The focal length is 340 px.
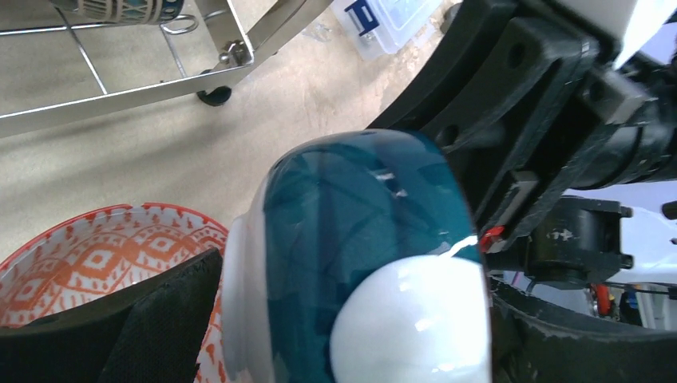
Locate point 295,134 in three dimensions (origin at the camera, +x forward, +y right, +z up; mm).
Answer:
(276, -38, 49)

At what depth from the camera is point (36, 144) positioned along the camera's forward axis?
0.171 m

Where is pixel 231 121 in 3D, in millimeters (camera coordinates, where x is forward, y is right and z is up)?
(241, -79, 51)

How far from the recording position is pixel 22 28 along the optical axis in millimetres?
171

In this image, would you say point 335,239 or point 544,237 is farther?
point 544,237

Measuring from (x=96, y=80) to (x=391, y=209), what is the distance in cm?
19.7

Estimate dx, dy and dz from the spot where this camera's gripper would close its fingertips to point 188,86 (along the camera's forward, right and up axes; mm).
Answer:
(16, -67, 77)

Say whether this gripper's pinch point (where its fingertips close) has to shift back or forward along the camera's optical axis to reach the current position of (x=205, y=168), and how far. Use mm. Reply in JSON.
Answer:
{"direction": "forward", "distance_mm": 78}

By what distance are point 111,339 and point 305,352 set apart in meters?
0.044

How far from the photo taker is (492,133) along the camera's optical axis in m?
0.123

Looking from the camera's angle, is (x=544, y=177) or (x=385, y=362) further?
(x=544, y=177)

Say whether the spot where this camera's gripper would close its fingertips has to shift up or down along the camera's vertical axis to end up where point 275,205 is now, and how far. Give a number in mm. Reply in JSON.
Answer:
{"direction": "up", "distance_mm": 22}

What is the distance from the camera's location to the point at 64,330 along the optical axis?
0.218ft

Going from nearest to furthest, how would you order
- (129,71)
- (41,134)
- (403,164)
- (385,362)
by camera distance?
(385,362) < (403,164) < (41,134) < (129,71)

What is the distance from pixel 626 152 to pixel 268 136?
0.212 metres

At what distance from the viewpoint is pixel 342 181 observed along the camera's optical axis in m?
0.086

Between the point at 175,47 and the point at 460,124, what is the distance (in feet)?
0.630

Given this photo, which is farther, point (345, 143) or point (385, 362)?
point (345, 143)

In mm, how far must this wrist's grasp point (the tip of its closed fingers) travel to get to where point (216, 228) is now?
61

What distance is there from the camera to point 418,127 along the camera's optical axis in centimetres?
14.0

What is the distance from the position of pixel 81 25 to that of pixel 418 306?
22.8cm

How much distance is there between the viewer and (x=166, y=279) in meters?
0.107

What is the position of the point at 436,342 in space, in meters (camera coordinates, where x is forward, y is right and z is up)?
(0.070, 0.019, -0.030)

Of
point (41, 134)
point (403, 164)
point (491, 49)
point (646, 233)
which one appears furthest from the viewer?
point (646, 233)

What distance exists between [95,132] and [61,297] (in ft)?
0.286

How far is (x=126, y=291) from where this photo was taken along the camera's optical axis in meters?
0.098

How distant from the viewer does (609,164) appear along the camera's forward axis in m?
0.140
